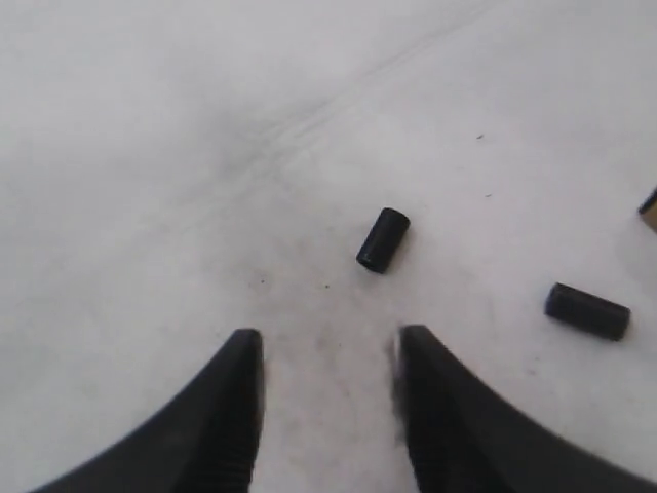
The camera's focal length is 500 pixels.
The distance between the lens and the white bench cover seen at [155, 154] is 0.345 m.
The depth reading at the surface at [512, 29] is 0.342 m.
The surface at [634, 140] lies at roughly 0.294 m from the camera.
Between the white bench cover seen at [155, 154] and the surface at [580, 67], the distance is 0.283 m.
